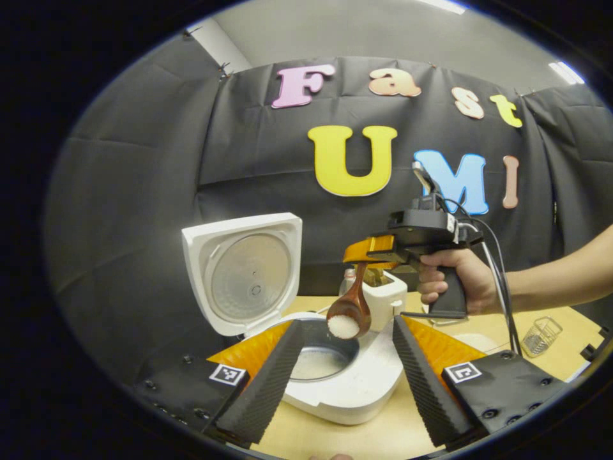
(1) Please compare the spot at <206, 166> and the spot at <437, 313> and say which is nearer to the camera. Reply in plain English.
Solution: Should be the spot at <437, 313>.
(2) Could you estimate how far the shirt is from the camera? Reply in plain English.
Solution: I can't see the shirt here.
(3) The spot at <334, 129> or the inner pot: which one is nearer the camera? Reply in plain English.
Solution: the inner pot
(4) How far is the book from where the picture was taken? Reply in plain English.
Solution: I don't see a book.
